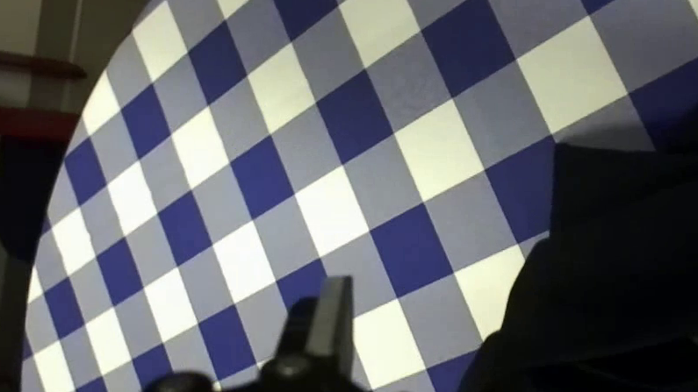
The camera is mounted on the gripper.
please estimate depth for the point at x=320, y=359
In metres, please. Answer in a sentence. Answer: In this image, the depth of the point at x=320, y=359 is roughly 0.118 metres.
So how far is the point at x=320, y=359 from the point at x=656, y=46 (metres)? Answer in a sentence. Answer: The real-world distance between the point at x=320, y=359 and the point at x=656, y=46 is approximately 0.246 metres.
Find which of the point at x=75, y=324 and the point at x=231, y=121 lies farther from the camera. Answer in a sentence. Answer: Between the point at x=75, y=324 and the point at x=231, y=121, the object deeper in the scene is the point at x=75, y=324.
Work out how far the point at x=444, y=385 is from the point at x=231, y=121. In metres, please. Answer in a sentence. Answer: In the real scene, the point at x=444, y=385 and the point at x=231, y=121 are separated by 0.222 metres, point to point.
What's the camera's distance to the point at x=656, y=46 (metres)? Answer in a sentence. Answer: The point at x=656, y=46 sits 0.289 metres from the camera.
The point at x=588, y=134 to the point at x=510, y=184, how far (metres)? Answer in a sentence. Answer: The segment joining the point at x=588, y=134 and the point at x=510, y=184 has a length of 0.047 metres.
